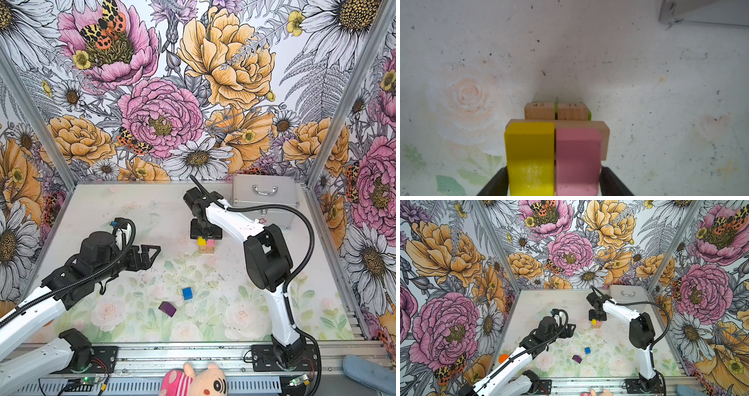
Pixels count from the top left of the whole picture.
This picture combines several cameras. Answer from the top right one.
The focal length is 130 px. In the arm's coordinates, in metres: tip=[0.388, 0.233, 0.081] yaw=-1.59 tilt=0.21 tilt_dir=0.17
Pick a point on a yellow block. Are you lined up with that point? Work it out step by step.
Yellow block: at (530, 158)
Where the gripper would land: (552, 175)
Error right in the image ≈ -0.014 m
Error up in the image ≈ 0.018 m
Image right, in the arm's axes = (cos(yaw), sin(yaw)) = (cos(-1.59), sin(-1.59)) = (-0.019, -1.000)
Image up, in the arm's axes = (-sin(yaw), cos(yaw)) = (1.000, -0.019)
Move = error right * image right + error up * image up = -0.014 * (-0.019, -1.000) + 0.018 * (1.000, -0.019) = (0.018, 0.014) m
Target = tip + move = (0.388, 0.233) + (0.018, 0.014) = (0.406, 0.247) m
Distance to move = sqrt(0.018^2 + 0.014^2) = 0.023 m
Lined up (within 0.02 m)? 0.023 >= 0.02, so no
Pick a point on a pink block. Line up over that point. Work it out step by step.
Pink block: at (577, 162)
Where the gripper would land: (552, 175)
Error right in the image ≈ 0.015 m
Error up in the image ≈ 0.014 m
Image right, in the arm's axes = (cos(yaw), sin(yaw)) = (cos(-1.59), sin(-1.59)) = (-0.019, -1.000)
Image up, in the arm's axes = (-sin(yaw), cos(yaw)) = (1.000, -0.019)
Move = error right * image right + error up * image up = 0.015 * (-0.019, -1.000) + 0.014 * (1.000, -0.019) = (0.014, -0.015) m
Target = tip + move = (0.388, 0.233) + (0.014, -0.015) = (0.402, 0.218) m
Distance to move = sqrt(0.014^2 + (-0.015)^2) = 0.021 m
Lined up before the move (within 0.02 m)? 0.021 >= 0.02, so no
